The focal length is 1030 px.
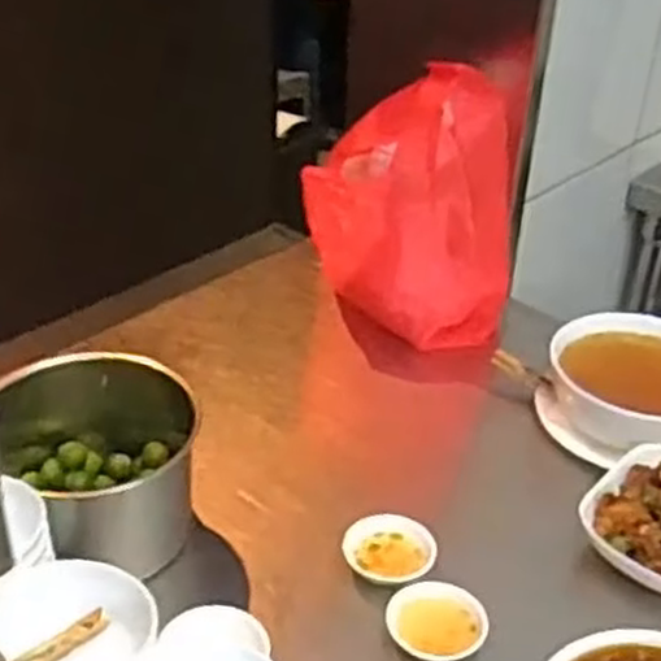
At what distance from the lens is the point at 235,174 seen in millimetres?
2697

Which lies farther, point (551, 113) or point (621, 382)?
point (551, 113)

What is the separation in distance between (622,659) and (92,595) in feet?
1.170

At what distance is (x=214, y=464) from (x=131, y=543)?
14.1cm

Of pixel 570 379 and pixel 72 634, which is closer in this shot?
pixel 72 634

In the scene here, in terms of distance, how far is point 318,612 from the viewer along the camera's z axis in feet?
2.617

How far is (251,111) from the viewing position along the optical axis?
2.692 metres

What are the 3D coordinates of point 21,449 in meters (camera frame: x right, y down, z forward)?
(-0.271, 0.105, 0.901)

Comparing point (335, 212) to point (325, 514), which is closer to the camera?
point (325, 514)

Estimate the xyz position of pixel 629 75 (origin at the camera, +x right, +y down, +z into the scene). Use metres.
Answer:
(0.389, -0.330, 1.359)

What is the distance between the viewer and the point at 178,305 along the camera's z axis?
43.77 inches

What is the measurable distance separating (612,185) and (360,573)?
791mm

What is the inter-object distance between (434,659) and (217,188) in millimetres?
2047

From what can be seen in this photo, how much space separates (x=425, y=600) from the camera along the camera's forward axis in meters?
0.773

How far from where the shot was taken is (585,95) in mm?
1402

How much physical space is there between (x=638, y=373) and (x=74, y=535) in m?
0.531

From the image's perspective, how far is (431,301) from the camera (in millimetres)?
1063

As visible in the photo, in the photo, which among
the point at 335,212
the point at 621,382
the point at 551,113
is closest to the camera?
the point at 621,382

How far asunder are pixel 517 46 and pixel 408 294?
0.274 metres

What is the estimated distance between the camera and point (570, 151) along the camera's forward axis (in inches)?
56.13

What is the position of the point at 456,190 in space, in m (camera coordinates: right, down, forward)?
(0.120, -0.133, 0.988)

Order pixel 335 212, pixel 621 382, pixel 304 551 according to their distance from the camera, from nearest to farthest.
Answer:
pixel 304 551, pixel 621 382, pixel 335 212

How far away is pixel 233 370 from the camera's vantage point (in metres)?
1.045
